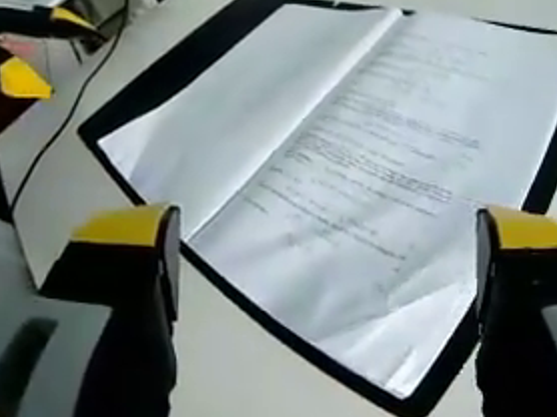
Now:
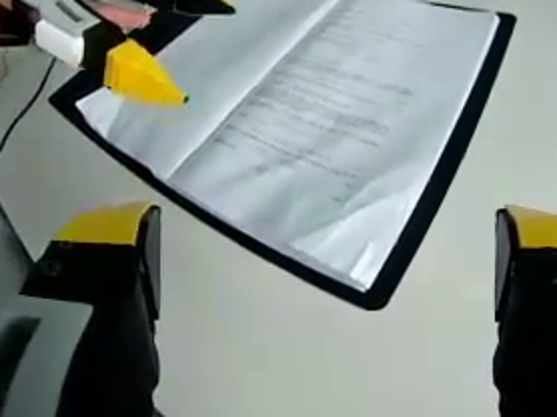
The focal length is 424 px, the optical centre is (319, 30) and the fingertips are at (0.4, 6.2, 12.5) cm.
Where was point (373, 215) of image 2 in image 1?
[422, 313]
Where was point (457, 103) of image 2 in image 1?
[535, 157]
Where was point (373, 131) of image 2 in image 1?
[431, 197]
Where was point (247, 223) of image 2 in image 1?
[273, 307]
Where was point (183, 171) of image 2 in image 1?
[206, 233]
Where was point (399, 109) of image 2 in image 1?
[464, 167]
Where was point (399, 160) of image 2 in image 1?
[460, 238]
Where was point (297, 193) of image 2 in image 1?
[333, 276]
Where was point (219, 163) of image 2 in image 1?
[246, 228]
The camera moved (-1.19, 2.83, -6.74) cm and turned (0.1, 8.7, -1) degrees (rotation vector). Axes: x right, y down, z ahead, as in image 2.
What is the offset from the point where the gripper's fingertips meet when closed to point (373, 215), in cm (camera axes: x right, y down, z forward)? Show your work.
In image 1: (422, 313)
Lens distortion: too large to triangulate
Estimated depth ~ 25.5 cm
Right of the camera ~ 3.5 cm
Down from the camera ~ 12.0 cm
From the fingertips = (right, down, depth) - fingertips = (3.5, 12.0, 25.5) - (0.4, 6.2, 12.5) = (3.1, 5.8, 13.0) cm
Between the fingers? no
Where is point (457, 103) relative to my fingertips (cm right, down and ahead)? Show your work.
In image 1: (535, 157)
Lens distortion: too large to triangulate
Estimated depth ~ 32.7 cm
Right of the camera ~ 11.2 cm
Down from the camera ~ 5.9 cm
From the fingertips = (right, down, depth) - fingertips = (11.2, 5.9, 32.7) - (0.4, 6.2, 12.5) = (10.8, -0.3, 20.2) cm
Between the fingers? no
